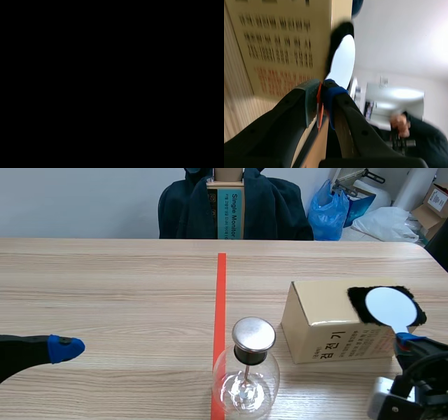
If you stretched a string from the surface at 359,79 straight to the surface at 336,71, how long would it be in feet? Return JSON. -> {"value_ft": 8.6}
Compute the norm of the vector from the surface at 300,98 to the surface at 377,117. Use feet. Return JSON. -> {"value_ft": 11.0}
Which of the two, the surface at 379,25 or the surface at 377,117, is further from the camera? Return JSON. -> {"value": "surface at 377,117"}
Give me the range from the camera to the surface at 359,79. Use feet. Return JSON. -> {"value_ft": 9.0}
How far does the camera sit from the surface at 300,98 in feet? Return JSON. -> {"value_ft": 0.3}
